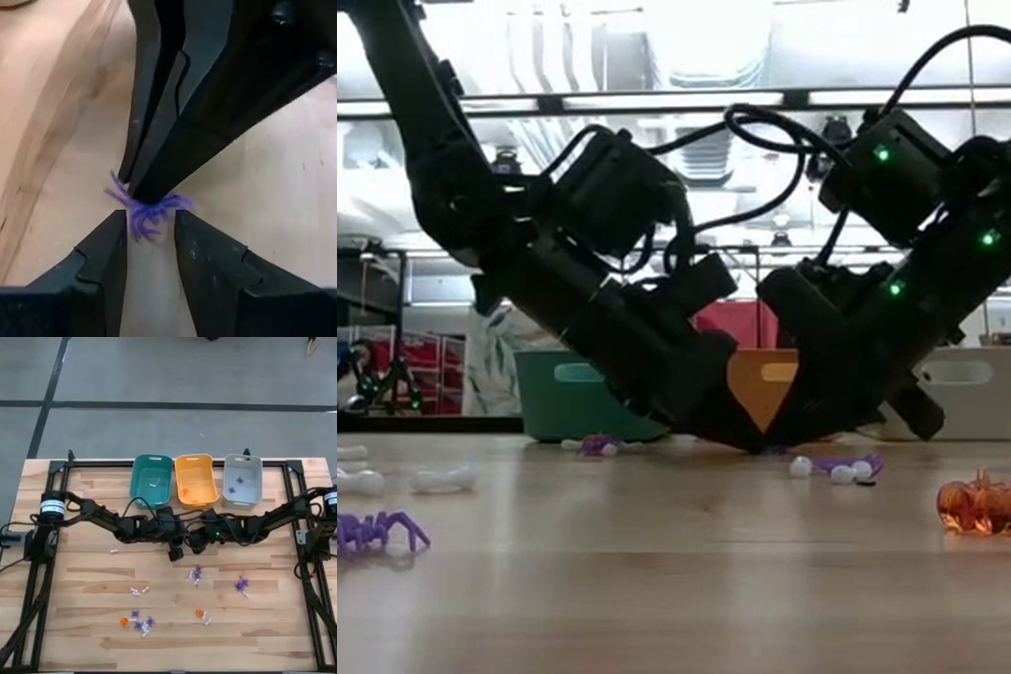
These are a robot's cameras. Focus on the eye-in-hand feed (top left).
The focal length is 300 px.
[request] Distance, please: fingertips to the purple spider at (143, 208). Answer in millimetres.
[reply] Around 8 millimetres, I'd say.
